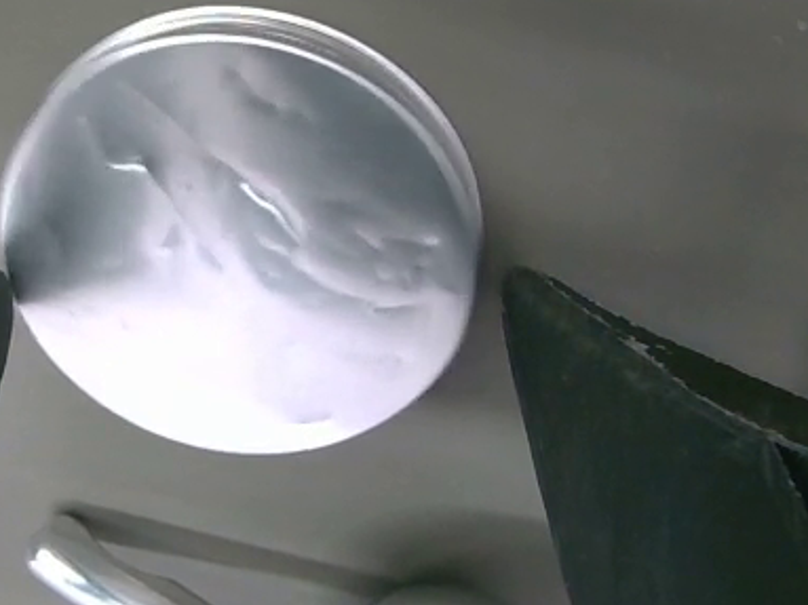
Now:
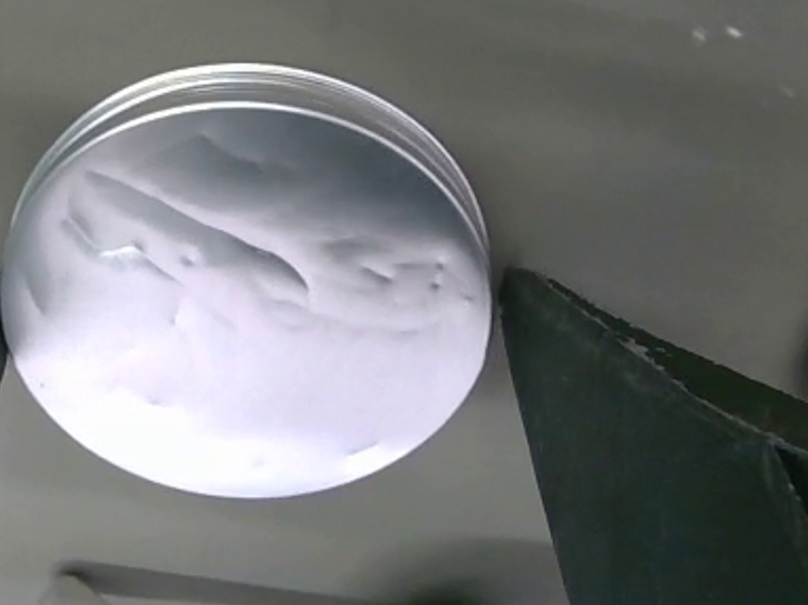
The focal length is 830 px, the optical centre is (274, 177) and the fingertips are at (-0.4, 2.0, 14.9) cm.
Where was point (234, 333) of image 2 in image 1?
[220, 275]
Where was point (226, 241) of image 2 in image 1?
[226, 177]
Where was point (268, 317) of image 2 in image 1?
[255, 265]
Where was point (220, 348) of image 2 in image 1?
[207, 289]
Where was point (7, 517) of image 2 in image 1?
[9, 450]
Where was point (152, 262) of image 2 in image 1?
[155, 183]
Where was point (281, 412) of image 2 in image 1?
[260, 368]
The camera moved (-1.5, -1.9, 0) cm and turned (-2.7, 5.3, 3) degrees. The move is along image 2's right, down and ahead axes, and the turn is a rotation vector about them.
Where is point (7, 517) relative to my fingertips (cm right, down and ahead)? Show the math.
In image 1: (9, 450)
Lens distortion: small
Corrected for the turn = (9, 450) rotated by (2.7, -5.3, -3) degrees = (-60, 431)
Disparity in y = 431 - 517 = -86 px
Pixels from centre = 431 - 177 = 254 px
Depth = (focal length · move down - pixels from centre · move ahead) / disparity = (830 · (-1.9) - 254 · 0) / (-86) = (-1577 - 0) / (-86) = -1577 / (-86) = 18.3 cm
Right of the camera = (x - centre x) · depth / focal length = (7 - 274) · 18.3 / 830 = -5.9 cm
Down from the camera = (y - centre y) · depth / focal length = (517 - 177) · 18.3 / 830 = 7.5 cm
Offset = (right, down, depth) - fingertips = (-5.9, 7.5, 18.3) - (-0.4, 2.0, 14.9) = (-5.5, 5.5, 3.4) cm
Would the fingertips close on that exact spot? no
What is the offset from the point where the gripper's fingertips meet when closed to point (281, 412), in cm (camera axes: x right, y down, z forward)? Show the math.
In image 1: (260, 368)
Lens distortion: small
Corrected for the turn = (260, 368) rotated by (2.7, -5.3, -3) degrees = (192, 331)
Disparity in x = 192 - 281 = -89 px
Pixels from centre = 192 - 274 = -82 px
Depth = (focal length · move right - pixels from centre · move ahead) / disparity = (830 · (-1.5) - (-82) · 0) / (-89) = (-1245 - 0) / (-89) = -1245 / (-89) = 14.0 cm
Right of the camera = (x - centre x) · depth / focal length = (281 - 274) · 14.0 / 830 = 0.1 cm
Down from the camera = (y - centre y) · depth / focal length = (412 - 177) · 14.0 / 830 = 4.0 cm
Offset = (right, down, depth) - fingertips = (0.1, 4.0, 14.0) - (-0.4, 2.0, 14.9) = (0.5, 2.0, -0.9) cm
Would the fingertips close on that exact spot? yes
